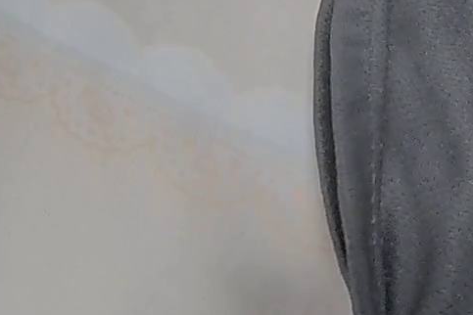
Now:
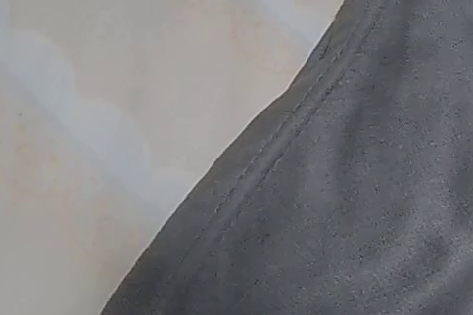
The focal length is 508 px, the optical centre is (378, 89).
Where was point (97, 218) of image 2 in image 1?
[89, 109]
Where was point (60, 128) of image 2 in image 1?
[38, 36]
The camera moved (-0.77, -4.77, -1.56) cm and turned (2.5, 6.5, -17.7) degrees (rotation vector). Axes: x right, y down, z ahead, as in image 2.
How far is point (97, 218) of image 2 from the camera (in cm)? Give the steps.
Same point in image 1: (89, 109)
Lens distortion: too large to triangulate
Depth ≈ 12.0 cm
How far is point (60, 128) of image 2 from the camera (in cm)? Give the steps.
Same point in image 1: (38, 36)
Lens distortion: too large to triangulate
Depth ≈ 12.3 cm
